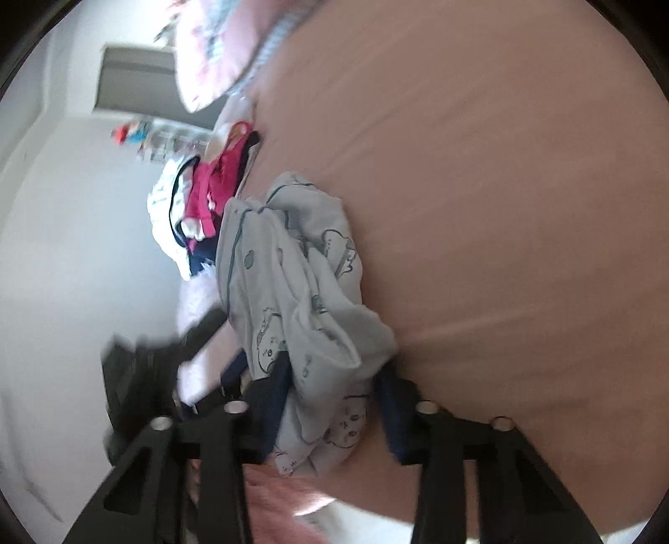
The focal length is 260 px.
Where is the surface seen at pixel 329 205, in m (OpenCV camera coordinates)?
(-0.003, -0.046, 0.136)

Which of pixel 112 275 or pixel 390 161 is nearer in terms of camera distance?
pixel 390 161

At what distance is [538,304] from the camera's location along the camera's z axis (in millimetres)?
69

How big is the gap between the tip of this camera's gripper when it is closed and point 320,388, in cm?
3.5

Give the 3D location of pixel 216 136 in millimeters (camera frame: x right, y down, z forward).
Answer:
(-234, -306, 408)

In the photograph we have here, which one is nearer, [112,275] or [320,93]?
[320,93]

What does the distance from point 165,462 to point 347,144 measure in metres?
0.202

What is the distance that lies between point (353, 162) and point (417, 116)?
55mm

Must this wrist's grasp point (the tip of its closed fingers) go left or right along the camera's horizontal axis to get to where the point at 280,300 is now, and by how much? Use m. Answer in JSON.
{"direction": "left", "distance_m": 0.025}

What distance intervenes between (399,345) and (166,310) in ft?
6.505

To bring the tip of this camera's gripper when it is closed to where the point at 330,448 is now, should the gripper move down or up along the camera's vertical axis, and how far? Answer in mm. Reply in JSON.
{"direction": "down", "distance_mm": 43}

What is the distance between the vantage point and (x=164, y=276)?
1.630 m

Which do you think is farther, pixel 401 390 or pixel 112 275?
pixel 112 275

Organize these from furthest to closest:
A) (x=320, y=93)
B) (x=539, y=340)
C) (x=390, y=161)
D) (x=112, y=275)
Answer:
(x=112, y=275) → (x=320, y=93) → (x=390, y=161) → (x=539, y=340)

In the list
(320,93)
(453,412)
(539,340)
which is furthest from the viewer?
(320,93)

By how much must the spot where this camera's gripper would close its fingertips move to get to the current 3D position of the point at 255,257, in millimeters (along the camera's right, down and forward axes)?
(-44, -54, 5)

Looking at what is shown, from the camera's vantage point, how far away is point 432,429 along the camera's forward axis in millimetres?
66

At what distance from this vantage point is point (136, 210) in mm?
1494

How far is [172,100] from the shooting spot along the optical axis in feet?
4.884

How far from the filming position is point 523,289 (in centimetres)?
7.4

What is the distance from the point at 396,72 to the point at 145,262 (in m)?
2.017

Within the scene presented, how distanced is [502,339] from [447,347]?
24mm

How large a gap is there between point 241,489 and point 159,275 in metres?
2.025

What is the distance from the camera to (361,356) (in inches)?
3.94

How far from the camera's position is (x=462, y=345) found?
0.091m

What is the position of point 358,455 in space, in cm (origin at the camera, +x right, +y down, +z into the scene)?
(1.3, 9.1, 12.2)

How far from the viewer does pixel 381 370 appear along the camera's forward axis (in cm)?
10.3
